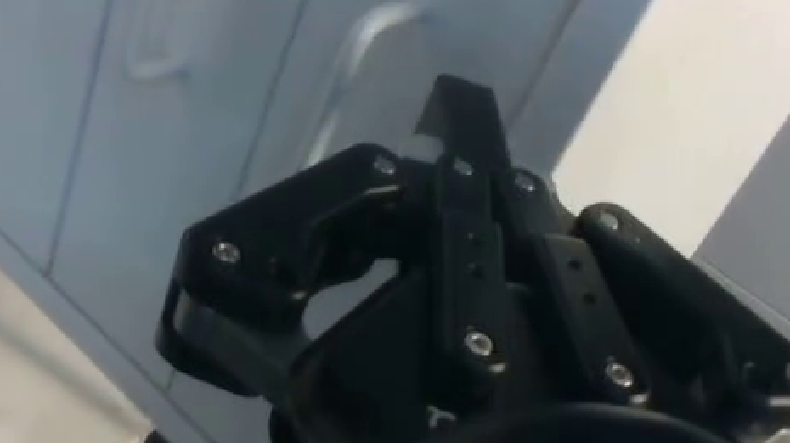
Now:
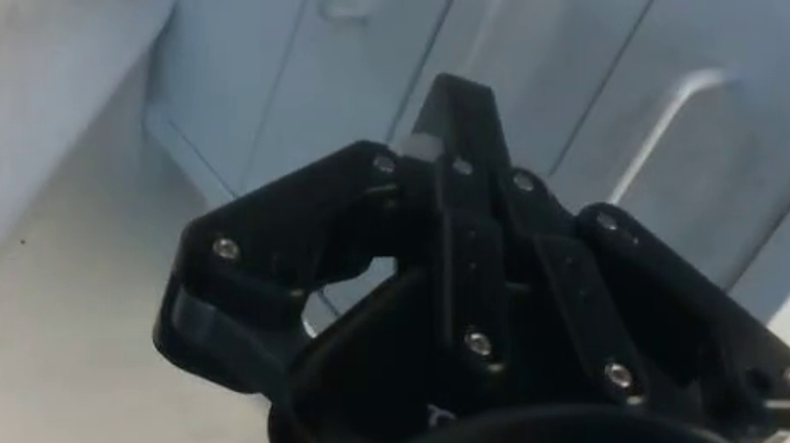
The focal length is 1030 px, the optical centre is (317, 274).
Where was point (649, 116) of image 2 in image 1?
[340, 58]
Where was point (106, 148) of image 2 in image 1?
out of view
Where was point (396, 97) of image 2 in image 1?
[84, 49]
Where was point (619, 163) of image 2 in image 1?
[318, 114]
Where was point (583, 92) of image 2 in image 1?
[271, 34]
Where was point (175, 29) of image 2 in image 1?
out of view
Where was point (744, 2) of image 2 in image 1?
out of view
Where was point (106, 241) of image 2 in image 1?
out of view
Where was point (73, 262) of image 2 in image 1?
out of view
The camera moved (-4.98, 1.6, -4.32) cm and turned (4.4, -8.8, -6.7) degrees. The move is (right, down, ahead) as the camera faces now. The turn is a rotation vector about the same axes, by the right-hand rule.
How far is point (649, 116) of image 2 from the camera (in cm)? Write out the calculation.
Match in image 1: (340, 58)
Lens distortion: small
With the camera's turn undone = (340, 58) rotated by (-4.4, 8.8, 6.7) degrees = (519, 150)
Disparity in x = 519 - 649 = -130 px
Pixels from centre = 519 - 317 = 202 px
Depth = (focal length * move right - pixels from centre * move ahead) / disparity = (1030 * (-4.98) - 202 * (-4.32)) / (-130) = (-5129.4 - (-872.64)) / (-130) = -4256.76 / (-130) = 32.7 cm
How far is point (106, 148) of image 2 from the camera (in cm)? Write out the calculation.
Match in image 1: out of view, so can't triangulate
Depth ~ 58.3 cm
